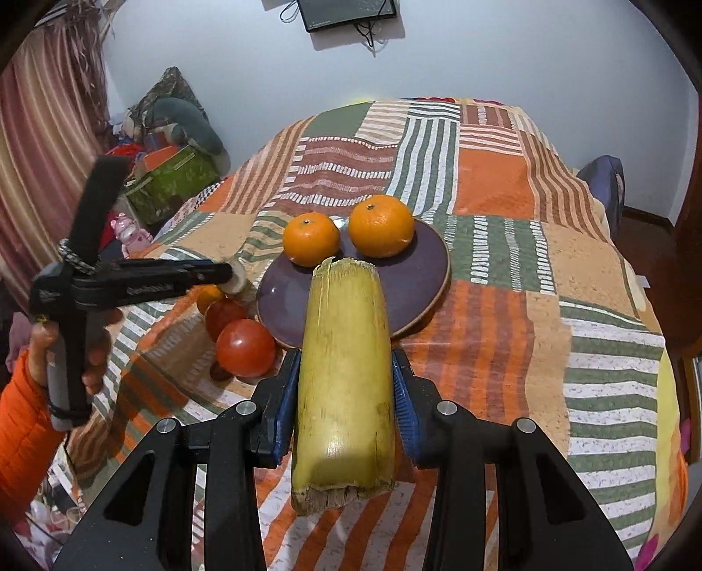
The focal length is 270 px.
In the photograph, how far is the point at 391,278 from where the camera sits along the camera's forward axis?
252 millimetres

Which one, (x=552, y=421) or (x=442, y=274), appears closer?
(x=552, y=421)

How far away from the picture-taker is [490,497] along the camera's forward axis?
108 millimetres

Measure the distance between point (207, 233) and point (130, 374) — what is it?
262mm

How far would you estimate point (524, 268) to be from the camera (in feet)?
0.719

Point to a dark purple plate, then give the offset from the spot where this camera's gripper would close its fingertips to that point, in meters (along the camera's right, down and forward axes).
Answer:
(413, 272), offset (0.063, -0.053, 0.116)

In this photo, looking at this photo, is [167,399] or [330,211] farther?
[330,211]

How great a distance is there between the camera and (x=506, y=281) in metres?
0.215

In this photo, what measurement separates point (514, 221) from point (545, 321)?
0.482 feet

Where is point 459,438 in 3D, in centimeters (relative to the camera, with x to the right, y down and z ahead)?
(3.2, 4.0, 6.2)

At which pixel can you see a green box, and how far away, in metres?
(171,182), 1.168 metres

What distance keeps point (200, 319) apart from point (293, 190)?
10.26 inches

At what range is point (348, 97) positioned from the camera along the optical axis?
1035mm

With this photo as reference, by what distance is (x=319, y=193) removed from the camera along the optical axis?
407mm

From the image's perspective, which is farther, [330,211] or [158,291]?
[330,211]

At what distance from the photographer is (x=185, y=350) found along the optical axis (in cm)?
25.6

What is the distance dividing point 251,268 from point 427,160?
311 mm

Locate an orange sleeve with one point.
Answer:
(22, 439)

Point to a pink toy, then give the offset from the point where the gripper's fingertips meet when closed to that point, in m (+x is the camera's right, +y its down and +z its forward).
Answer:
(130, 233), offset (-0.761, -0.242, 0.605)

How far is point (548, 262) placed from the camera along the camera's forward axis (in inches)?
8.52

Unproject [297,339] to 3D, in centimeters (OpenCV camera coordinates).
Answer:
(-3.9, 4.1, 22.5)
